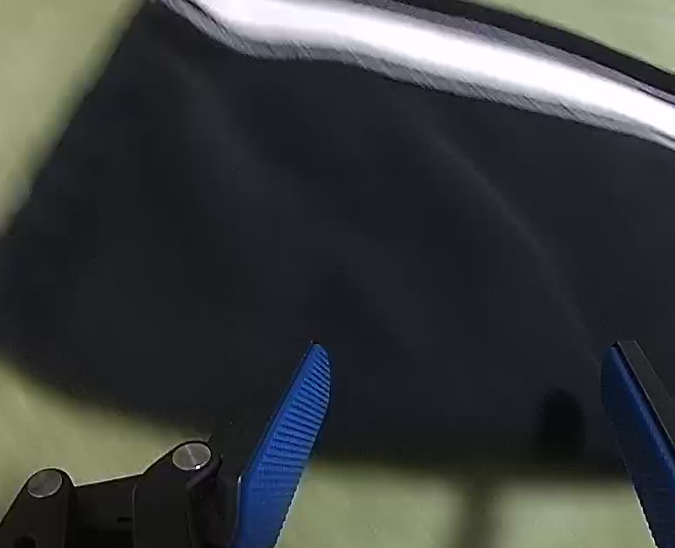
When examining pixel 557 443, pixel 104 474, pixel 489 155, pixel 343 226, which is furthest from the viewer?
pixel 489 155

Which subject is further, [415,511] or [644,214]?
[644,214]

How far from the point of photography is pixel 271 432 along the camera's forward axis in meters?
0.091

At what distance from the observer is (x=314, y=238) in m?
0.179

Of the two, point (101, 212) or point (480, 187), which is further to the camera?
point (480, 187)

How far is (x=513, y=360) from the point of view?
0.169m

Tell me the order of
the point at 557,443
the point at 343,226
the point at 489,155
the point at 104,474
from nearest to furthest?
the point at 104,474 → the point at 557,443 → the point at 343,226 → the point at 489,155

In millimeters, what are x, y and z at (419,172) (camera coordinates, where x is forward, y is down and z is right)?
(198, -38, 30)

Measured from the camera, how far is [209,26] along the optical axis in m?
0.207

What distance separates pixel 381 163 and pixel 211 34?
0.305 ft

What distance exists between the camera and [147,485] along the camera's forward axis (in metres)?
0.076

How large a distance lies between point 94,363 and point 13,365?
0.091 ft

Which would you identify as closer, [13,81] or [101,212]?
[101,212]

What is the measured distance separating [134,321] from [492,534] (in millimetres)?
122

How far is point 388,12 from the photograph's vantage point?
0.232m

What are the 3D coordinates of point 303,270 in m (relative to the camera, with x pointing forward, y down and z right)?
(0.173, -0.001, -0.011)

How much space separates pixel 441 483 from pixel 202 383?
7.4cm

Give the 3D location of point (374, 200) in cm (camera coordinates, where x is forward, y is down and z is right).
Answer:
(19.0, -2.6, 1.3)

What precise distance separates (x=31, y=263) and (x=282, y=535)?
4.42 inches

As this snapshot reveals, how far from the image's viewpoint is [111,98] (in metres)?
0.191

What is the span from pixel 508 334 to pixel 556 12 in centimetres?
24.6

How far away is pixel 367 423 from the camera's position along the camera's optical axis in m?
0.154

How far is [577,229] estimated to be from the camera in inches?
7.86
